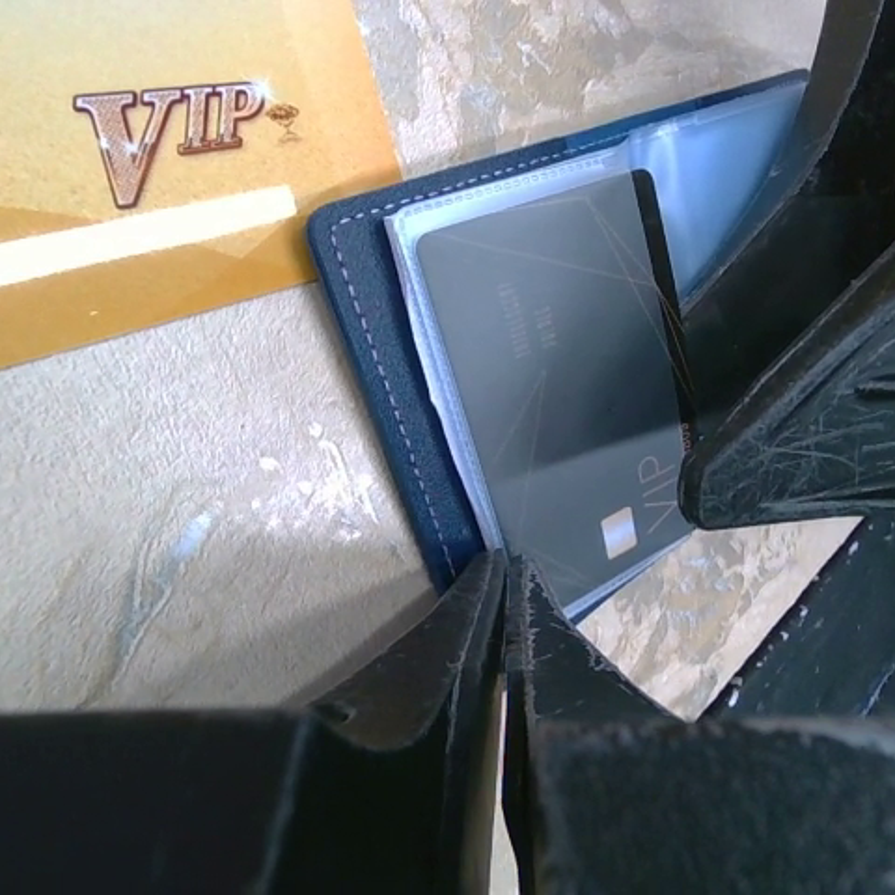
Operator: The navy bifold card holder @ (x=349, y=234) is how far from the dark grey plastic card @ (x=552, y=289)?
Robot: Around 4.1 cm.
